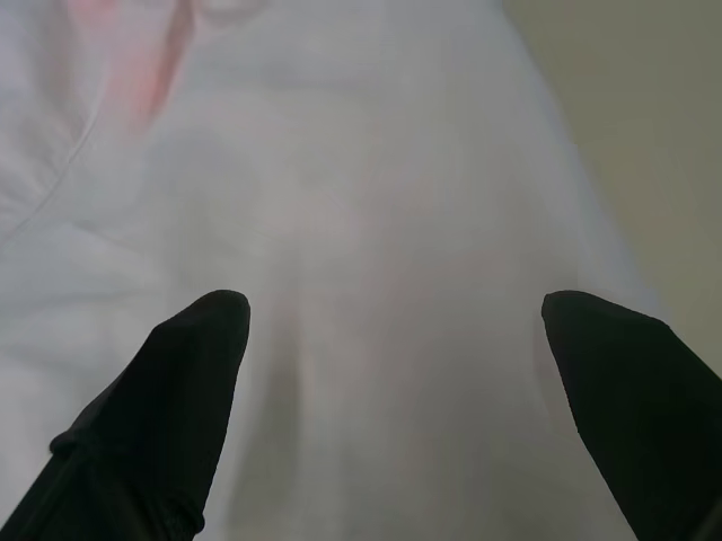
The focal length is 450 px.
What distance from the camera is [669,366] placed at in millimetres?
66

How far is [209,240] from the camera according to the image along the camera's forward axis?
6.38 inches

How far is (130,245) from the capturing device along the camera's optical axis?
166 mm

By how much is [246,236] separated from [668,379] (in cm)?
13.2

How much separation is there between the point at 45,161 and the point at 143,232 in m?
0.08

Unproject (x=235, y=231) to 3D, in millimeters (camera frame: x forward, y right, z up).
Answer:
(162, -46, 15)

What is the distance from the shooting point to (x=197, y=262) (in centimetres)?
15.9

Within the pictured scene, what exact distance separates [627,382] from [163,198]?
0.545 feet

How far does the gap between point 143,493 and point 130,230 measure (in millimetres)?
134

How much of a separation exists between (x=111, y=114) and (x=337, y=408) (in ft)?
0.58

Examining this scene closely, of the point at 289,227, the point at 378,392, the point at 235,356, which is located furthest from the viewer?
the point at 289,227

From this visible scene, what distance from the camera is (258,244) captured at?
0.517 ft

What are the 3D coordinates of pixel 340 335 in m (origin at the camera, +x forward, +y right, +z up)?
(0.133, -0.006, -0.019)

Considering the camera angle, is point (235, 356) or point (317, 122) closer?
point (235, 356)

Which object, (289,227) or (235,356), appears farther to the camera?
(289,227)

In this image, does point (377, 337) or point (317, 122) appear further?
point (317, 122)

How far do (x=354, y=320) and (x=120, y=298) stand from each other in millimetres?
87

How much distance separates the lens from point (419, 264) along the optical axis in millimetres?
136

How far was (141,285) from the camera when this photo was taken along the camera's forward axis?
0.16 m

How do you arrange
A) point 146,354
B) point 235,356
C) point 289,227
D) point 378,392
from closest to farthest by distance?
point 146,354 → point 235,356 → point 378,392 → point 289,227

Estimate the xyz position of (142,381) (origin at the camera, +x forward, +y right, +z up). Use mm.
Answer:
(64, -32, -16)

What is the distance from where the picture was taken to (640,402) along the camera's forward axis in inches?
2.73

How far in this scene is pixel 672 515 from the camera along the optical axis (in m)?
0.06
